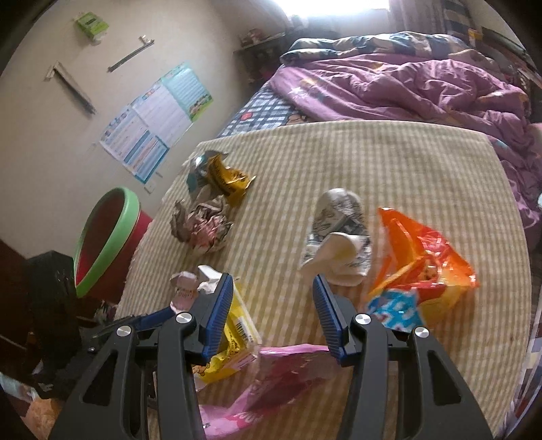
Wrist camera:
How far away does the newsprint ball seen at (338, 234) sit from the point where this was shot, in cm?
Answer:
approx. 14.1 cm
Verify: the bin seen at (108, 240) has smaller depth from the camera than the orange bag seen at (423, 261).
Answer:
no
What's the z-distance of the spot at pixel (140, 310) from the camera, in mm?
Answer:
approx. 241 mm
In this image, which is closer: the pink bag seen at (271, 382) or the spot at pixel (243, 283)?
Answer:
the pink bag seen at (271, 382)
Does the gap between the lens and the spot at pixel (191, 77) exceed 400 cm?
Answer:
no
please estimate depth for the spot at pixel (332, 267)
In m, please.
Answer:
approx. 0.149 m
